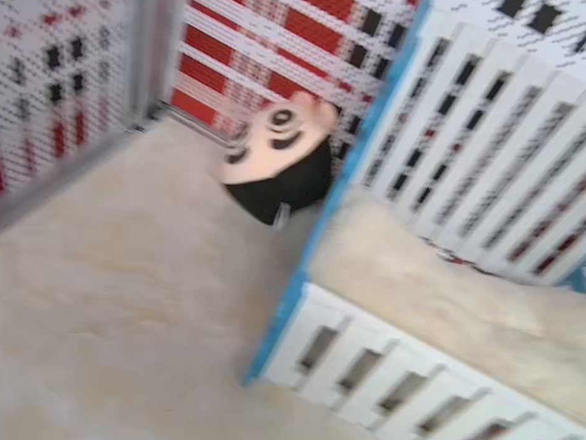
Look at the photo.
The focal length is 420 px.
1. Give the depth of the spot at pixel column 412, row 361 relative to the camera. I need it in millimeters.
Approx. 264 millimeters.
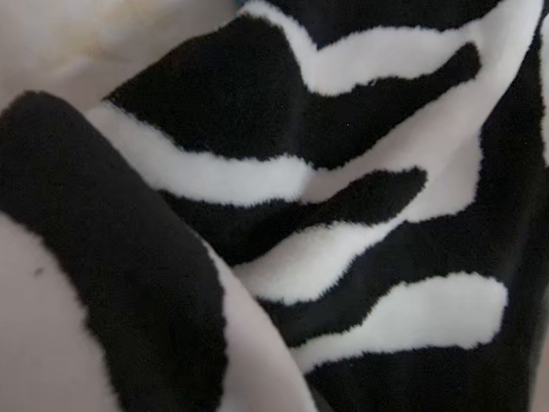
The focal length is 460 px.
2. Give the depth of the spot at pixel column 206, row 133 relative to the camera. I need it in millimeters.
Approx. 144 millimeters.
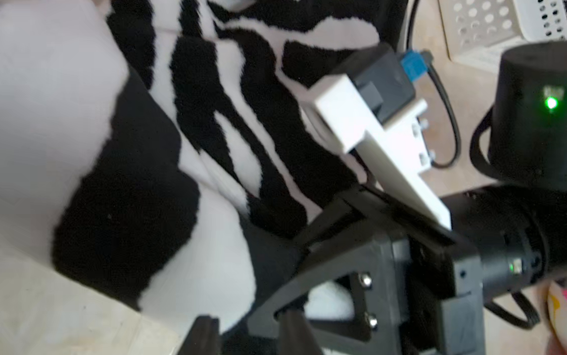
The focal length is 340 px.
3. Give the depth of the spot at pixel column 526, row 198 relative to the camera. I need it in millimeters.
Approx. 209 millimeters.
